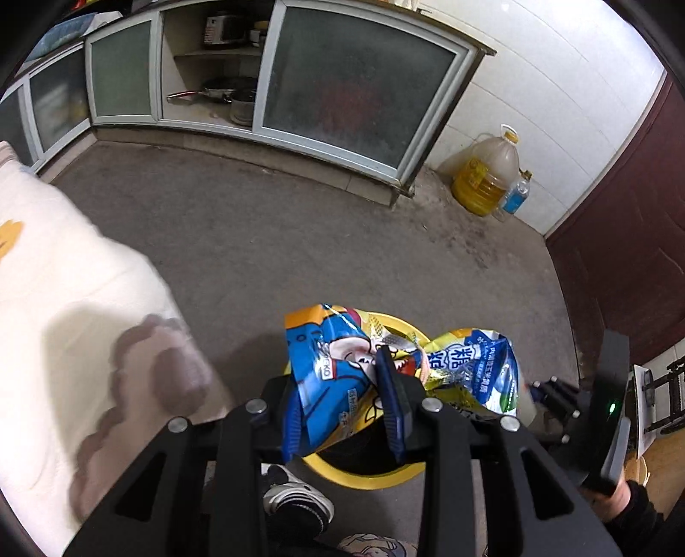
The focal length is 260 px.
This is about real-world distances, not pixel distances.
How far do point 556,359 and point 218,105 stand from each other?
1.955 metres

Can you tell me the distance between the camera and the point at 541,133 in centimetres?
90.2

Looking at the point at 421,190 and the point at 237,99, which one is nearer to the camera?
the point at 237,99

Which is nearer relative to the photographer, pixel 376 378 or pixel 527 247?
pixel 376 378

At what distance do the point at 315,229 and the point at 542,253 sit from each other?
1.410 m

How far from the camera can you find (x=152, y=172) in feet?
2.601

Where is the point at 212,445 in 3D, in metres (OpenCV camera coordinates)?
(-0.039, 0.047, 0.063)

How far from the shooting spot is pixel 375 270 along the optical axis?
82.5 cm

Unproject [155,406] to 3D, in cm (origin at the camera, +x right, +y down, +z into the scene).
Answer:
(-9.5, 5.8, 9.9)

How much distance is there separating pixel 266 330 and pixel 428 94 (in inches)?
32.69

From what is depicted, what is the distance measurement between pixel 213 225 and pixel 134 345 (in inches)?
29.53

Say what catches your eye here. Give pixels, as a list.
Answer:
- yellow-rimmed bin (367, 477)

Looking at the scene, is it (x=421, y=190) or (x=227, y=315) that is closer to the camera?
(x=227, y=315)

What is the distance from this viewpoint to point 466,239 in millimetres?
1064

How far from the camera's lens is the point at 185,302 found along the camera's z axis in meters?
0.598

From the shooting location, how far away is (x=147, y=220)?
2.232 ft

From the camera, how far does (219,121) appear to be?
0.834m

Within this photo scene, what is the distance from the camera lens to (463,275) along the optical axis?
3.066ft
